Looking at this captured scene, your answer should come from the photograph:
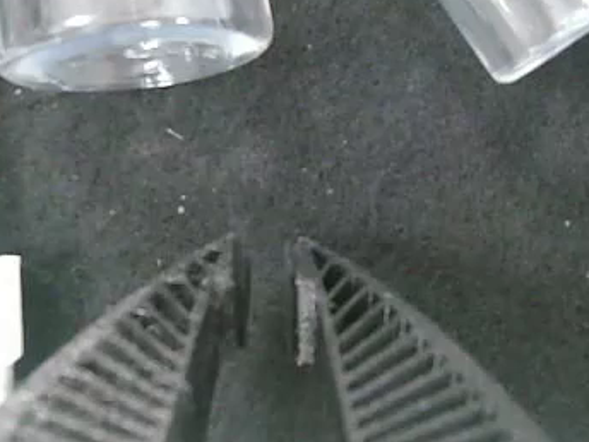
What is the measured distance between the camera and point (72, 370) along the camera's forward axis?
98mm

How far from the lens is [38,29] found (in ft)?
0.364

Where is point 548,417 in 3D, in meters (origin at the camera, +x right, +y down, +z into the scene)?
(0.044, 0.034, 0.139)

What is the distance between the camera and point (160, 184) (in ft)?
0.453

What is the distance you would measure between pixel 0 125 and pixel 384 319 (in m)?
0.077

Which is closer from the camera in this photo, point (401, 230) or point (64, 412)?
point (64, 412)

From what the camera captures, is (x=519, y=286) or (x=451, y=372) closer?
(x=451, y=372)

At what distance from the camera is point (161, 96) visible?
138mm

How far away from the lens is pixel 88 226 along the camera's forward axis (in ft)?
0.454

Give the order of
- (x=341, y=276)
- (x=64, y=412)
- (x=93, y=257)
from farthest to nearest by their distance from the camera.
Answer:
(x=93, y=257) > (x=341, y=276) > (x=64, y=412)

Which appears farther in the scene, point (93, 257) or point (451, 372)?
point (93, 257)

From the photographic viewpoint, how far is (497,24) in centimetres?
11.7

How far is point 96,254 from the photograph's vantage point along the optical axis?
13.8cm

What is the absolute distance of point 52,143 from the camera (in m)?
0.138

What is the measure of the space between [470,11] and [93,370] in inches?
2.99

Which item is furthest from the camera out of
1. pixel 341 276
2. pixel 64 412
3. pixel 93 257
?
pixel 93 257

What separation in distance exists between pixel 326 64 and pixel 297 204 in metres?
0.026

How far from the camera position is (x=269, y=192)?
138 mm

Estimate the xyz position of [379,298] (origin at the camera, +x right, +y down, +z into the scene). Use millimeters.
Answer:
(12, 11, 112)

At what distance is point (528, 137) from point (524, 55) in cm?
2.3

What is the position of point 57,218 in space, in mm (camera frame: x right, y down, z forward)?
(-42, -1, 138)

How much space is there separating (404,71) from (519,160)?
0.084 ft

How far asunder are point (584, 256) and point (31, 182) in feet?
0.322
